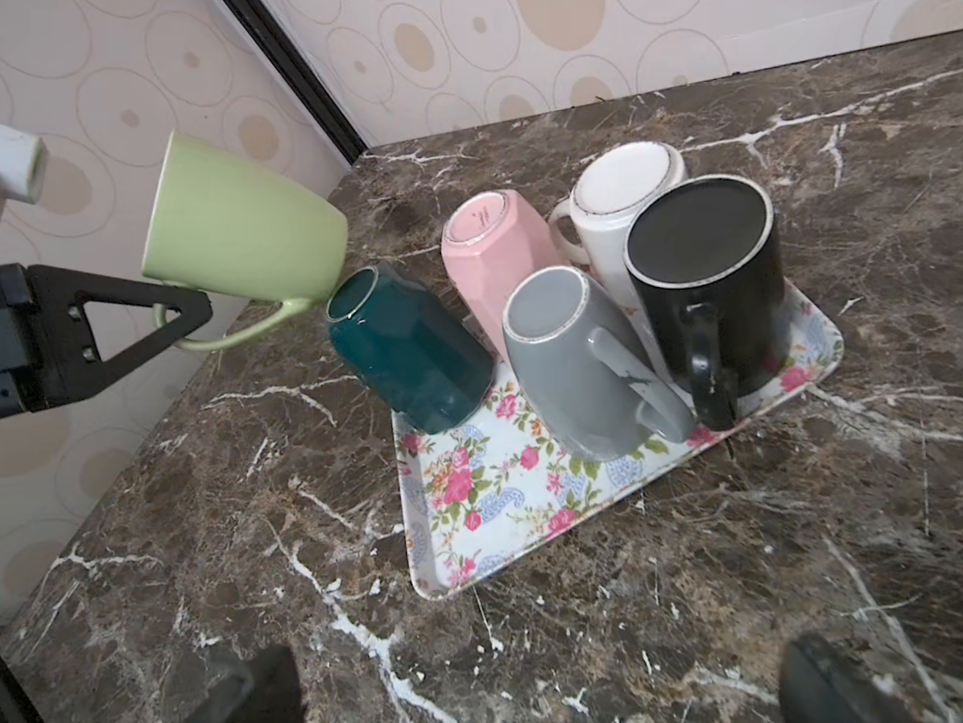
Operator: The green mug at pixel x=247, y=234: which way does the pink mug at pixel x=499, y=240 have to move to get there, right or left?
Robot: Left.
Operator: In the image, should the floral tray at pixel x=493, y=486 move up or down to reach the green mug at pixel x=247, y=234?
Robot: Up.
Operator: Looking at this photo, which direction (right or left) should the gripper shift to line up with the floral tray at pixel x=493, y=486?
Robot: Left.
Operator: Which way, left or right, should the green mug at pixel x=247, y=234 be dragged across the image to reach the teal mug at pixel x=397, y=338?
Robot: Right.
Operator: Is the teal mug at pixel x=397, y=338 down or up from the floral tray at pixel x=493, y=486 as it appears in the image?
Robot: Up.
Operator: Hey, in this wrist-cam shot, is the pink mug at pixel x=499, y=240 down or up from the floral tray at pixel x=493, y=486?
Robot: Up.
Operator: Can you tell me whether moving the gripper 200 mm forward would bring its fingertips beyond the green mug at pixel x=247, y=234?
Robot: Nope.
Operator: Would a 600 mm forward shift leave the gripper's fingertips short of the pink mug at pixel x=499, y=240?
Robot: Nope.
